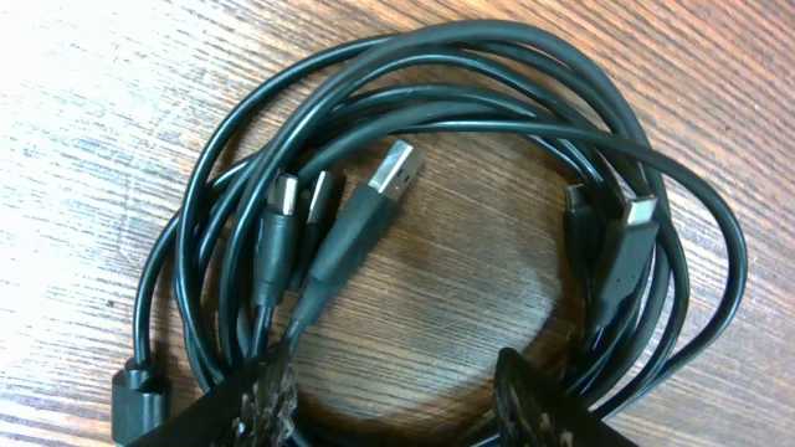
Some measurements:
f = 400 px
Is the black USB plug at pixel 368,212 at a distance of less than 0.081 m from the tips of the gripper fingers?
Yes
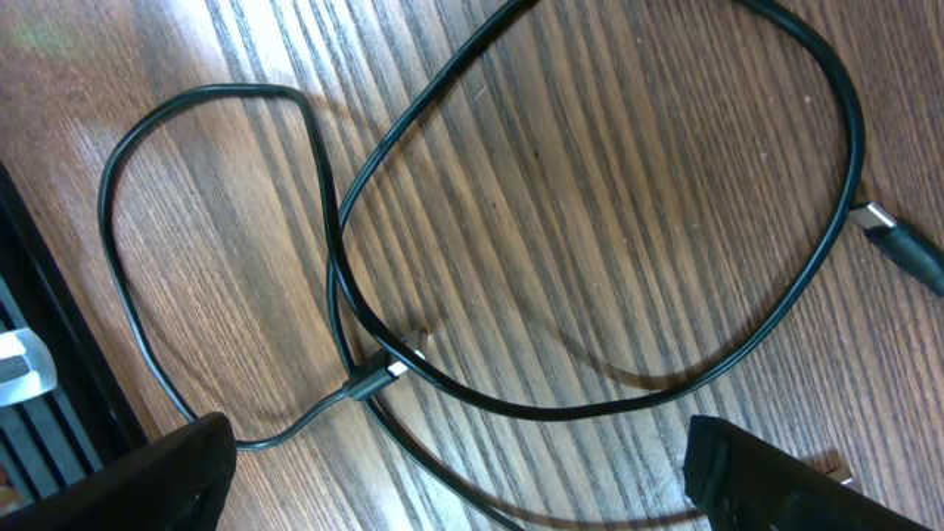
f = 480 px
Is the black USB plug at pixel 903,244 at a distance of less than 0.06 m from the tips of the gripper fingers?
No
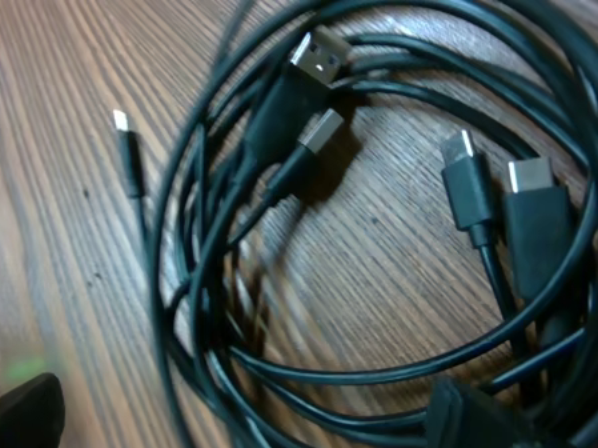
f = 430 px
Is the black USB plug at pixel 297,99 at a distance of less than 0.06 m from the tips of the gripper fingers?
No
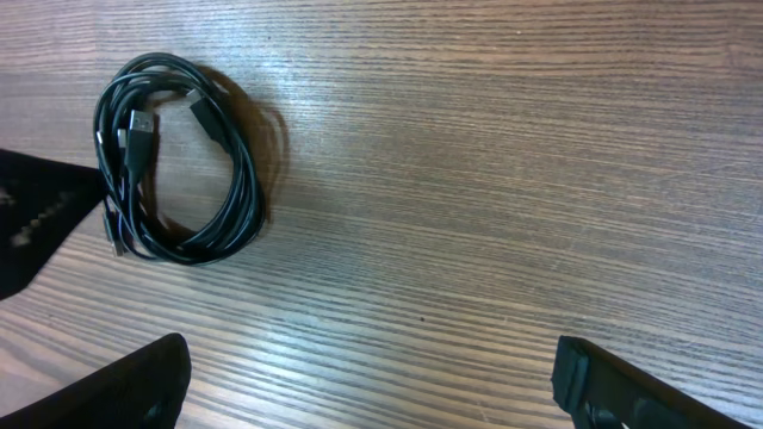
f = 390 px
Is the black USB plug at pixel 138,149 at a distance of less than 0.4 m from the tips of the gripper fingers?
Yes
